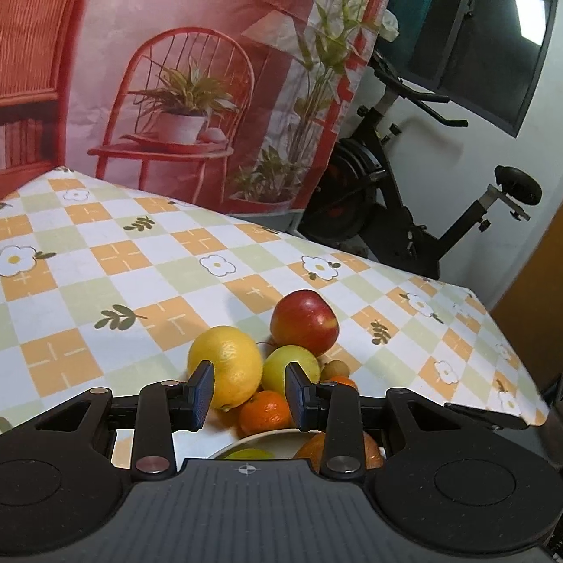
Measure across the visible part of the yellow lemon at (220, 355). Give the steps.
Actual span ≈ 5.6 cm
Endpoints: (204, 331), (249, 398)
Apparent span = √((249 - 204)² + (398 - 331)²) = 81 px
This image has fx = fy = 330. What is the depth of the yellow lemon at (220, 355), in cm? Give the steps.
Distance from the camera = focal length × actual span / apparent span = 330 × 5.6 / 81 = 22.8 cm
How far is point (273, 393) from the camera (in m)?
0.223
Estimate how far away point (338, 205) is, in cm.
136.2
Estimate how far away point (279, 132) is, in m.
1.000
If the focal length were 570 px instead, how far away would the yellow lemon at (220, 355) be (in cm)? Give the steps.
Distance from the camera = focal length × actual span / apparent span = 570 × 5.6 / 81 = 39.4 cm
